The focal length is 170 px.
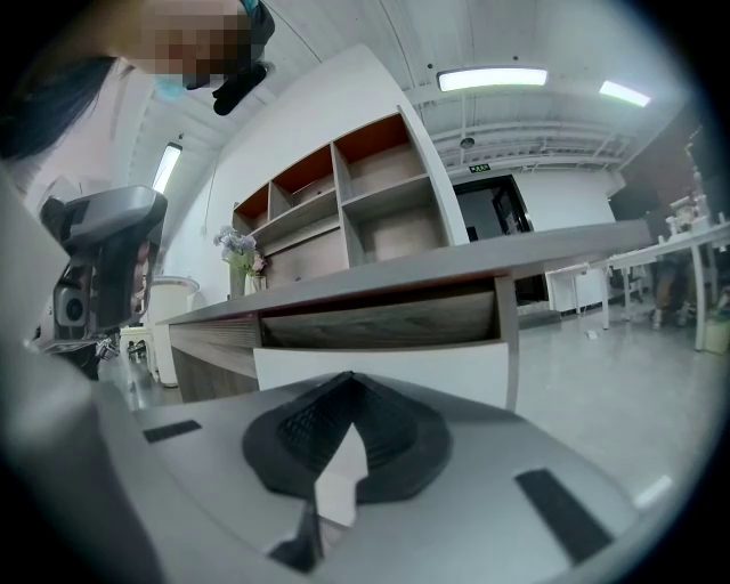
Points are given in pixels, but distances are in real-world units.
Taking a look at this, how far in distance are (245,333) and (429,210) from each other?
0.55 metres

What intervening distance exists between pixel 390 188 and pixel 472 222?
3.73 metres

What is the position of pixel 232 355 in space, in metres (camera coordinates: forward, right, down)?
(0.185, -0.171, 0.084)

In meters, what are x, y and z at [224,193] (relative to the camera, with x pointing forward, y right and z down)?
(1.153, -1.229, -0.865)

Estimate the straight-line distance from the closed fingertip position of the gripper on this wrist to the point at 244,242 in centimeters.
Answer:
62.7

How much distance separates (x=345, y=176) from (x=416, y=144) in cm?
26.1

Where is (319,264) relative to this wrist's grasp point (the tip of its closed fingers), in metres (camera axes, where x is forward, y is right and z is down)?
(0.541, -0.160, -0.157)

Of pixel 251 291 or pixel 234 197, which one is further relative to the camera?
pixel 234 197

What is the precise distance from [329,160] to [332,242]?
1.077 ft

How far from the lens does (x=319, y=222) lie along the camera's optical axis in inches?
24.81

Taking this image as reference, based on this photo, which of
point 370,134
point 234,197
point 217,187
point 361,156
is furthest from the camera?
point 217,187

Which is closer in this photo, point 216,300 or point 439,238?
point 439,238

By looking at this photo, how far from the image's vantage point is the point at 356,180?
23.21 inches

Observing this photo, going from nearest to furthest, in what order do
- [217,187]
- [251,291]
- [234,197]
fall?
1. [251,291]
2. [234,197]
3. [217,187]

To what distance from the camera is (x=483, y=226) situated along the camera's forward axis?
305.6cm

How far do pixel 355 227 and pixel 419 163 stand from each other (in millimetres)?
309

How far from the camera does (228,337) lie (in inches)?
7.22

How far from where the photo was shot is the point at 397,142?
0.51 m

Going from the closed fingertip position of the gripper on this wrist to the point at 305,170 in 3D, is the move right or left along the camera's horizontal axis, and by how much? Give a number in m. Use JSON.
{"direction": "left", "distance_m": 0.228}

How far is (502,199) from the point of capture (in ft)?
9.01

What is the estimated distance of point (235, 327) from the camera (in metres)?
0.18

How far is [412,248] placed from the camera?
1.672 feet

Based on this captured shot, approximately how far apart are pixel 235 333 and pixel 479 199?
4391 millimetres

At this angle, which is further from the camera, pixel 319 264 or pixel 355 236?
pixel 319 264

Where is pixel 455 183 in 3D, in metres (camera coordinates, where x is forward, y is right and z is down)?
(2.780, 1.789, -2.093)

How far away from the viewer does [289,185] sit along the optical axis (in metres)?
0.65
